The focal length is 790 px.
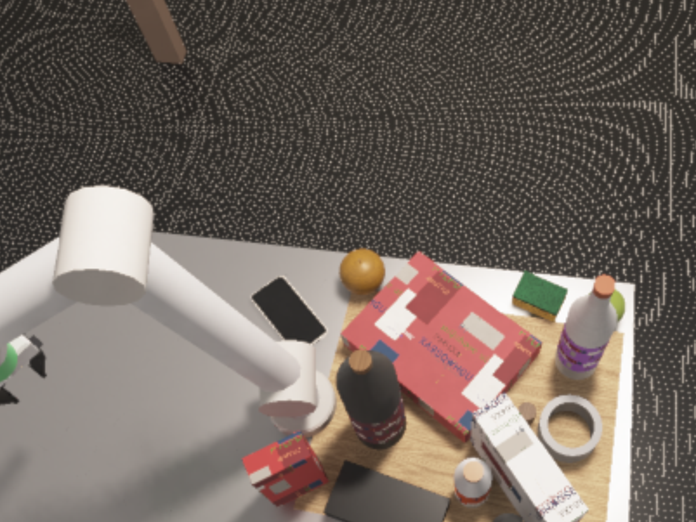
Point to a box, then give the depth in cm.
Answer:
(443,342), 132.6 cm

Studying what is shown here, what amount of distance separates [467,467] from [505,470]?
5.7 centimetres

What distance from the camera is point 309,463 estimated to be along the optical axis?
117.0 cm

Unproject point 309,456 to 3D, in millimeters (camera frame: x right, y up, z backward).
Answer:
(-52, -281, -1142)

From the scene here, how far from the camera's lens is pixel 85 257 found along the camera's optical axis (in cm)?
80.4

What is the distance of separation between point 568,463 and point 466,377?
0.220 metres

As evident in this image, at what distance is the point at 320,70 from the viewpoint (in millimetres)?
2577

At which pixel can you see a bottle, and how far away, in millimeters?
(372, 398), 1096 millimeters

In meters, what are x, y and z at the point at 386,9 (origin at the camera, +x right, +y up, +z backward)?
(0.133, 0.848, -2.668)

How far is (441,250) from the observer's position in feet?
7.288

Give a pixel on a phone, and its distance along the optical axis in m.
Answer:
(288, 313), 1.441 m

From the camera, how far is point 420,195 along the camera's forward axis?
7.594ft

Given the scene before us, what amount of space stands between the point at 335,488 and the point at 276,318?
332 millimetres

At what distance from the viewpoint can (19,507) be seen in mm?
1351

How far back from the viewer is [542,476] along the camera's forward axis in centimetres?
109.6

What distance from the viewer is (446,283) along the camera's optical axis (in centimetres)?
137.5
